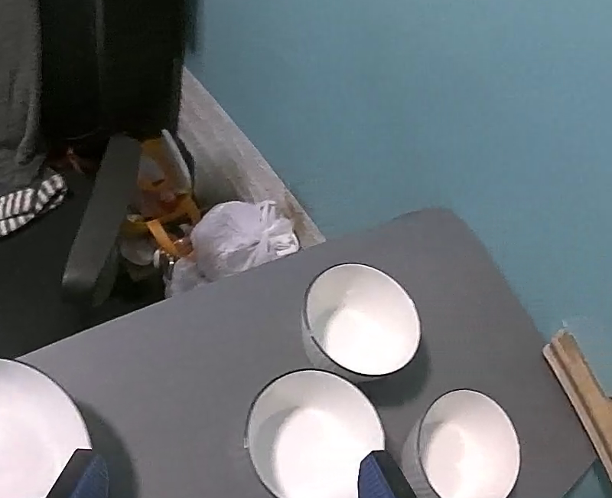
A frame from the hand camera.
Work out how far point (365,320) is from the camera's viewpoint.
About 44.2 cm
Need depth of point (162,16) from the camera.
About 91.9 cm
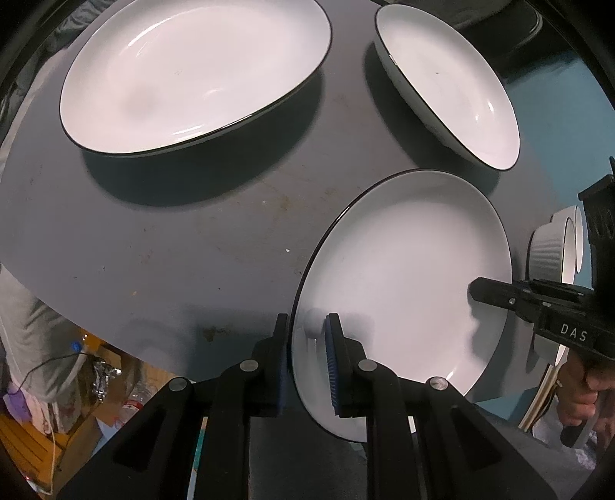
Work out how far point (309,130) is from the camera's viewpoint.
About 13.8 cm
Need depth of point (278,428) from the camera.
About 14.8 cm
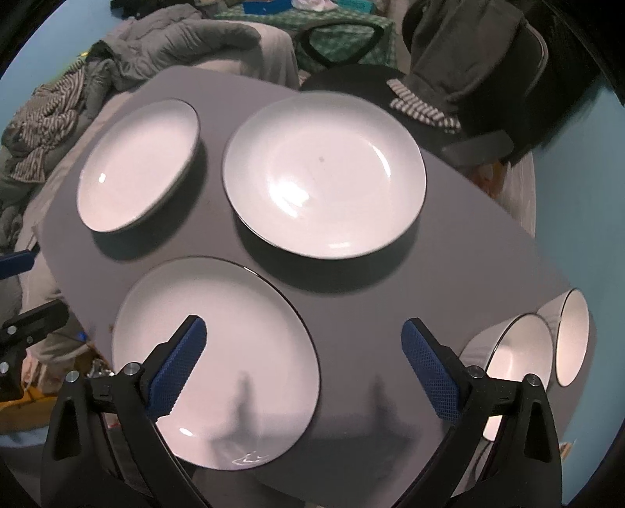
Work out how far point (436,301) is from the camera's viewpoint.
About 18.4 cm
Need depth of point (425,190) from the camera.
About 15.7 cm
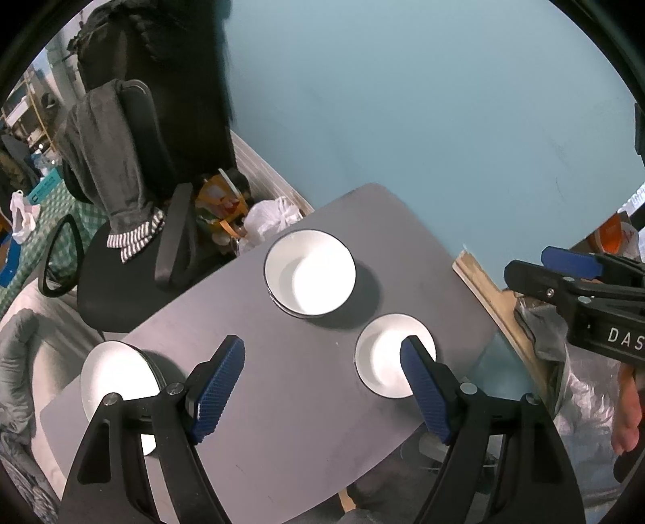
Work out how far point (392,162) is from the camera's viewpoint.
About 39.3 cm
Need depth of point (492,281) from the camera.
About 34.9 cm
